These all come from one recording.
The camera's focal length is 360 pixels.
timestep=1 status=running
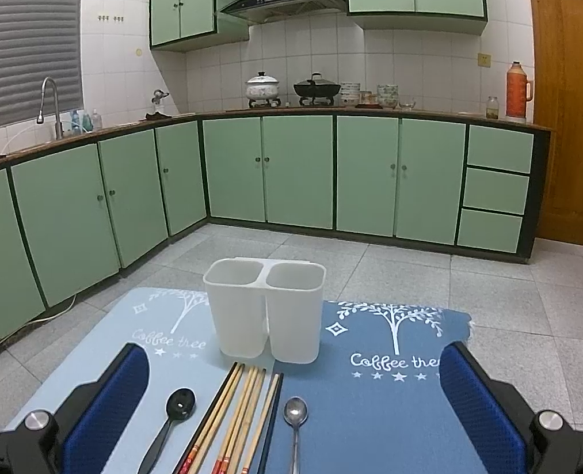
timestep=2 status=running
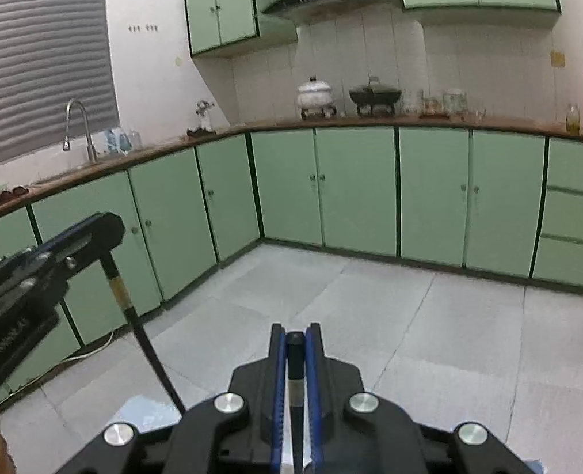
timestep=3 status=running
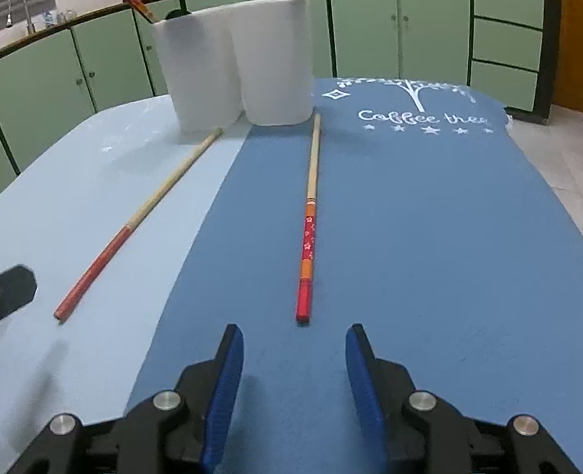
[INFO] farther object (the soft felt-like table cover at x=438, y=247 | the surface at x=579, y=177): The surface at x=579, y=177
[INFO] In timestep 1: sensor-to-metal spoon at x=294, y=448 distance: 0.33 metres
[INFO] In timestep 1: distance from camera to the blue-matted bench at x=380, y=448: 0.32 metres
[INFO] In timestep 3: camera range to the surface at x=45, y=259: 0.21 metres
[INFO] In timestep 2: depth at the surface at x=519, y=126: 1.26 metres
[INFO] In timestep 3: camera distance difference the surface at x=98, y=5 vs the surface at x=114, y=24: 0.32 metres
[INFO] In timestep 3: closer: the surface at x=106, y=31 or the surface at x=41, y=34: The surface at x=41, y=34
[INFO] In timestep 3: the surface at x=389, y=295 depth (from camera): 0.16 metres
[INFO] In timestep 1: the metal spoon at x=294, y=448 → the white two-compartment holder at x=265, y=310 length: 0.18 metres
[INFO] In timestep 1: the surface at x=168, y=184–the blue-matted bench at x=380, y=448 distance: 2.03 metres
